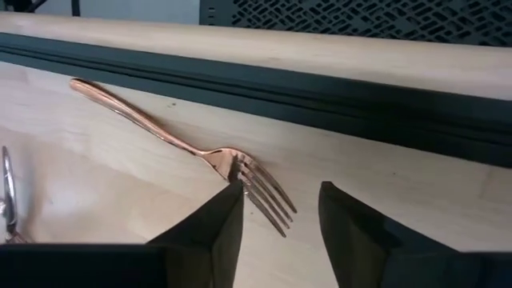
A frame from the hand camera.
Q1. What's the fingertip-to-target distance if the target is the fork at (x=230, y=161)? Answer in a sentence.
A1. It's 4.4 cm.

